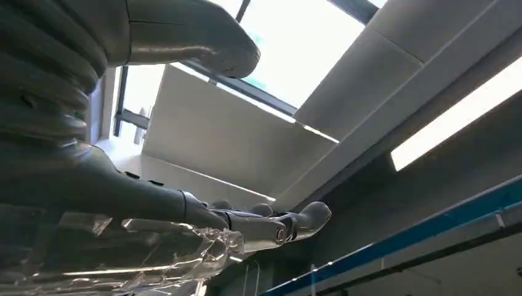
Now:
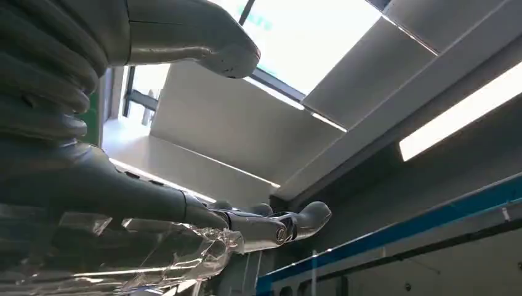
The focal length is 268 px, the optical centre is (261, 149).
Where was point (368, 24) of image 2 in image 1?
[354, 38]
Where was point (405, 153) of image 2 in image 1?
[398, 164]
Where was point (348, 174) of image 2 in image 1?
[342, 185]
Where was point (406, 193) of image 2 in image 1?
[401, 202]
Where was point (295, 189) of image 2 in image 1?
[290, 201]
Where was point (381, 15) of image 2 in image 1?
[365, 27]
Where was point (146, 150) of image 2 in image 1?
[138, 169]
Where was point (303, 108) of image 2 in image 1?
[294, 121]
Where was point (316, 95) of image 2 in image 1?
[307, 107]
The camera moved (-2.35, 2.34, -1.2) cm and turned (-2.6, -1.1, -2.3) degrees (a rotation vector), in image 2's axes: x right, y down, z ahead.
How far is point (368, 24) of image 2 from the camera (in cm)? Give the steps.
Match in image 1: (354, 38)
Lens distortion: small
Corrected for the turn = (354, 38) rotated by (2.6, 1.1, 2.3) degrees = (366, 27)
Shift in y = 27 − 24 = 3 px, too small to triangulate
Estimated depth ≈ 247.4 cm
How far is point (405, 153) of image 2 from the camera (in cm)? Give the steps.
Match in image 1: (398, 164)
Lens distortion: small
Corrected for the turn = (398, 164) rotated by (2.6, 1.1, 2.3) degrees = (404, 158)
Shift in y = 158 − 153 = 5 px, too small to triangulate
Estimated depth ≈ 193.7 cm
